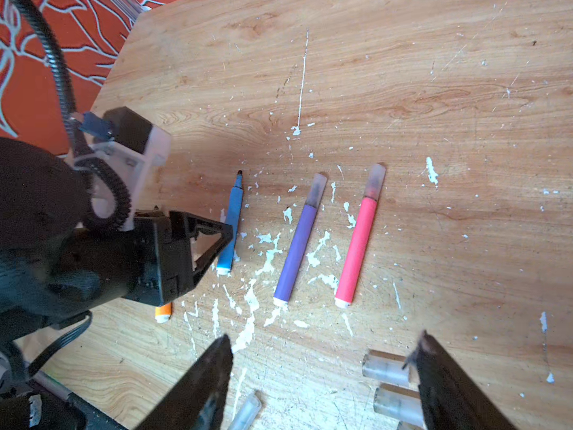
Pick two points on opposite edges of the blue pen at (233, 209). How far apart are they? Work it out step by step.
Physical size ≈ 12.2 cm
Edge pixels: (222, 274), (241, 171)
Size in the image = √((241 − 222)² + (274 − 171)²) = 105 px
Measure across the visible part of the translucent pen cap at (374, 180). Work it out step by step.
Physical size ≈ 3.5 cm
Edge pixels: (370, 198), (379, 164)
Size in the image = √((379 − 370)² + (198 − 164)²) = 35 px
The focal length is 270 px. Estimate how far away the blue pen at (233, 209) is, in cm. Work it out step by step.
Distance = focal length × physical size / size in the image = 270 × 12.2 / 105 = 31.4 cm
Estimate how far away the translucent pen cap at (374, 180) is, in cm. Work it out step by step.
Distance = focal length × physical size / size in the image = 270 × 3.5 / 35 = 27.0 cm
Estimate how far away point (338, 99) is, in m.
0.346
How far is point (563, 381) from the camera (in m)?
0.182
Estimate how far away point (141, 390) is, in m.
0.303
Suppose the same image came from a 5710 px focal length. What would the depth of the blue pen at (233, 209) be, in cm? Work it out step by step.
Distance = focal length × physical size / size in the image = 5710 × 12.2 / 105 = 663.4 cm
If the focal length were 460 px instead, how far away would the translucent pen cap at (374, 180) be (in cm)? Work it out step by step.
Distance = focal length × physical size / size in the image = 460 × 3.5 / 35 = 46.0 cm
